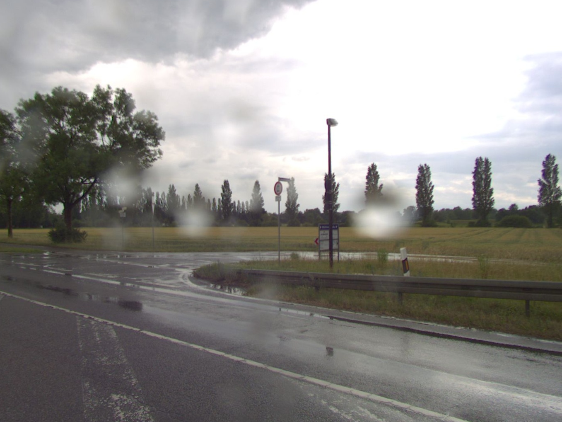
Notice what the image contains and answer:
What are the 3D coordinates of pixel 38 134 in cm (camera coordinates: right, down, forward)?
(-1756, -542, 2817)

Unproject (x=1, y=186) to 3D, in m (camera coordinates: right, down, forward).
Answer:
(-29.43, -2.57, 40.49)

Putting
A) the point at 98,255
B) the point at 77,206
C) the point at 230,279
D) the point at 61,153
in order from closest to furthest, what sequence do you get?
the point at 230,279
the point at 98,255
the point at 61,153
the point at 77,206

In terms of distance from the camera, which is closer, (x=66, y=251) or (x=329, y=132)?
(x=329, y=132)

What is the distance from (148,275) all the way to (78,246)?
788 inches

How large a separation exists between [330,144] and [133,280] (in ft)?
23.8

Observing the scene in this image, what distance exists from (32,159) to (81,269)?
2186cm

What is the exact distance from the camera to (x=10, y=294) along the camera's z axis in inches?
328

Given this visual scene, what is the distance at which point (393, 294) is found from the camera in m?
9.22

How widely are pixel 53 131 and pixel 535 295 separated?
35.6 meters

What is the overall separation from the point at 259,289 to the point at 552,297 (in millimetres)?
5548

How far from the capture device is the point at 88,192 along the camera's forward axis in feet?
109

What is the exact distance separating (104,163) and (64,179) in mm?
5913

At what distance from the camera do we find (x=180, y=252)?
26.1 meters

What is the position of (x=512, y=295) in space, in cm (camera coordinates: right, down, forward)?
(369, 132, 713)

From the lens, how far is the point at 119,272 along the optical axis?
14.0 m

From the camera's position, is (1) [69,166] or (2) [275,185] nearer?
(2) [275,185]

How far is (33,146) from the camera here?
95.5 ft

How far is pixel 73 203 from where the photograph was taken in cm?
3277

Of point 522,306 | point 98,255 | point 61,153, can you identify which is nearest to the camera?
point 522,306

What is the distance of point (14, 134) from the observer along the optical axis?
32.0 m

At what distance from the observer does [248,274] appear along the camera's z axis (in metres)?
10.9

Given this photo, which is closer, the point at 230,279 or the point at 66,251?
the point at 230,279
